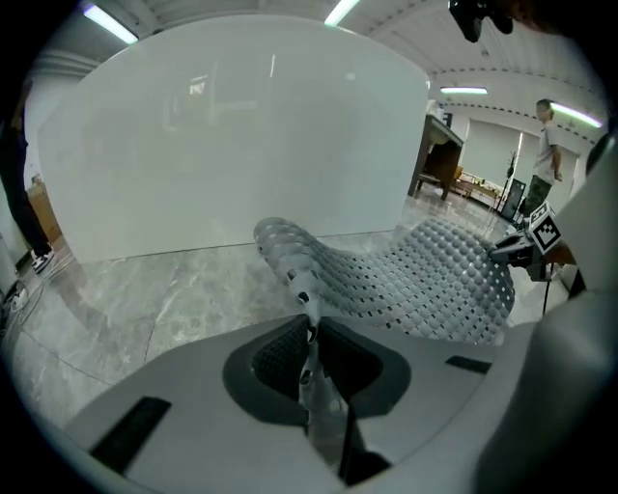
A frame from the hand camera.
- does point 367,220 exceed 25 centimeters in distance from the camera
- Yes.
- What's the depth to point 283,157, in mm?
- 287 millimeters.
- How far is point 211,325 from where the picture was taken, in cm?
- 18.7 centimeters.
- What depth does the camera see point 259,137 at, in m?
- 0.251 meters.
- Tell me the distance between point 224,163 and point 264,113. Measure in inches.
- 5.2 inches.
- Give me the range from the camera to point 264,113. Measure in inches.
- 9.0 inches.
